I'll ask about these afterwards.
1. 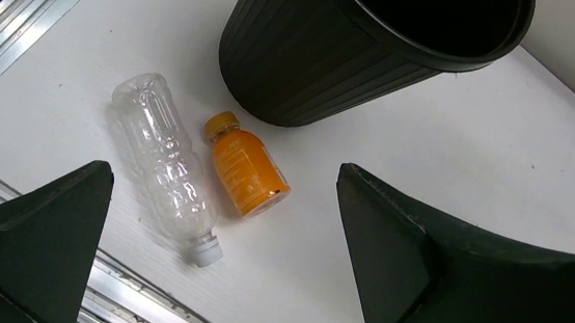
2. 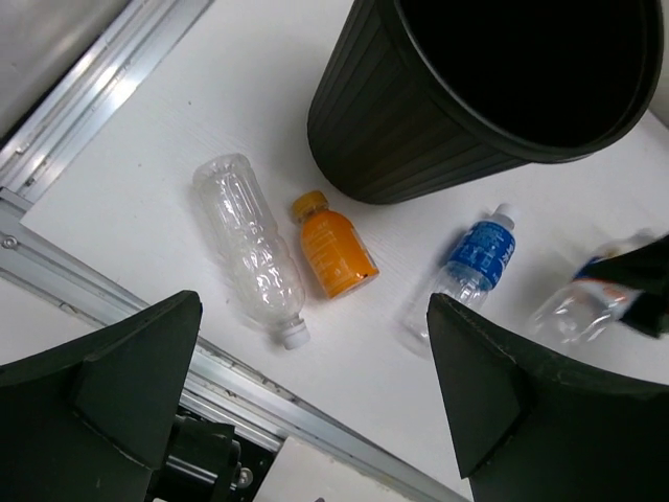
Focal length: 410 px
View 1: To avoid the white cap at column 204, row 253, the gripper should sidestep right.
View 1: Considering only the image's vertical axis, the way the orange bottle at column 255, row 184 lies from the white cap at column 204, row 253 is up.
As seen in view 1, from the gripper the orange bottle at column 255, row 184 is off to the right.
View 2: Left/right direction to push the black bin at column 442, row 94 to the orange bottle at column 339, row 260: left.
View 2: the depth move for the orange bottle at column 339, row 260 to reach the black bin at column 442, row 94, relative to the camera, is closer
